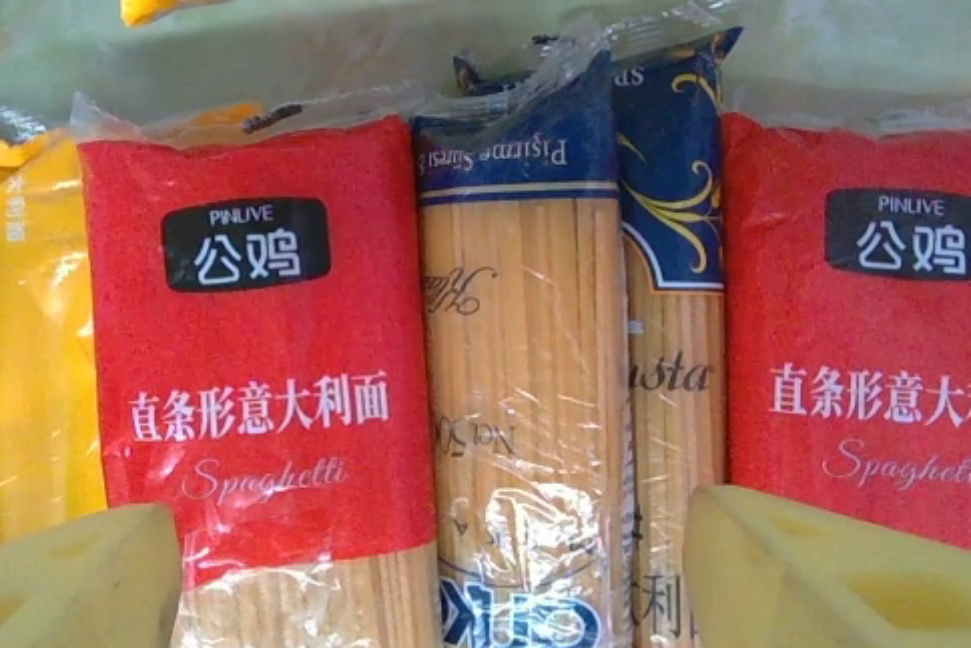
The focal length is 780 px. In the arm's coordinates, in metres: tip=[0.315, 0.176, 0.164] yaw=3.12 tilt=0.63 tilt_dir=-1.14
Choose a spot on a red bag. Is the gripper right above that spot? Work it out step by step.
Red bag: at (259, 348)
Spot straight below the gripper: (552, 430)
Error right in the image ≈ -0.065 m
Error up in the image ≈ 0.021 m
Image right, in the arm's axes = (cos(yaw), sin(yaw)) = (cos(3.12), sin(3.12)) = (-1.000, 0.022)
Image up, in the arm's axes = (-sin(yaw), cos(yaw)) = (-0.022, -1.000)
Move = error right · image right + error up · image up = -0.065 · (-1.000, 0.022) + 0.021 · (-0.022, -1.000) = (0.065, -0.022) m
Target = tip + move = (0.315, 0.176) + (0.065, -0.022) = (0.380, 0.154) m
Length of the move = √(0.065² + (-0.022)²) = 0.069 m
Lined up (within 0.02 m)? 0.069 ≥ 0.02, so no
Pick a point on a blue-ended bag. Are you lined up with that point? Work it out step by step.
Blue-ended bag: at (520, 348)
Spot straight below the gripper: (552, 430)
Error right in the image ≈ -0.006 m
Error up in the image ≈ 0.019 m
Image right, in the arm's axes = (cos(yaw), sin(yaw)) = (cos(3.12), sin(3.12)) = (-1.000, 0.022)
Image up, in the arm's axes = (-sin(yaw), cos(yaw)) = (-0.022, -1.000)
Move = error right · image right + error up · image up = -0.006 · (-1.000, 0.022) + 0.019 · (-0.022, -1.000) = (0.006, -0.019) m
Target = tip + move = (0.315, 0.176) + (0.006, -0.019) = (0.321, 0.157) m
Length of the move = √(0.006² + (-0.019)²) = 0.01992 m
Lined up (within 0.02 m)? 0.01992 < 0.02, so yes
